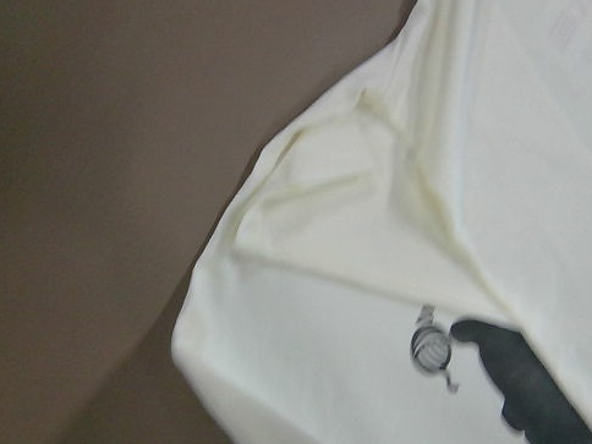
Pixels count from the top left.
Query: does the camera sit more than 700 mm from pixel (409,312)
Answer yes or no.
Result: No
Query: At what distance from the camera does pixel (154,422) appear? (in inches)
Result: 12.1 in from the camera.
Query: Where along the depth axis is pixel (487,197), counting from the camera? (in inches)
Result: Looks like 16.0 in.
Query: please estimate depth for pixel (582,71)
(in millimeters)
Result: 463 mm from the camera.
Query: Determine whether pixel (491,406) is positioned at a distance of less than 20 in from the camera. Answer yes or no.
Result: Yes
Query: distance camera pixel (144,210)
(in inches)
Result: That's 13.1 in.
